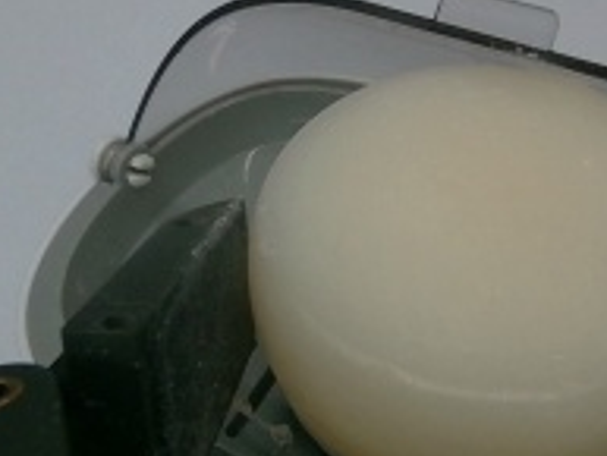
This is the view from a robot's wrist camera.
Q: Could you estimate how far pixel <92, 95> is from the camera?
a: 18 inches
b: 9 inches
A: b
Q: Can you measure pixel <567, 4> to pixel <92, 95>?
a: 9 inches
b: 6 inches
A: b
Q: Give me the direct distance from pixel <36, 70> to pixel <102, 410>.
a: 2 inches
b: 8 inches
c: 4 inches
d: 15 inches
A: b
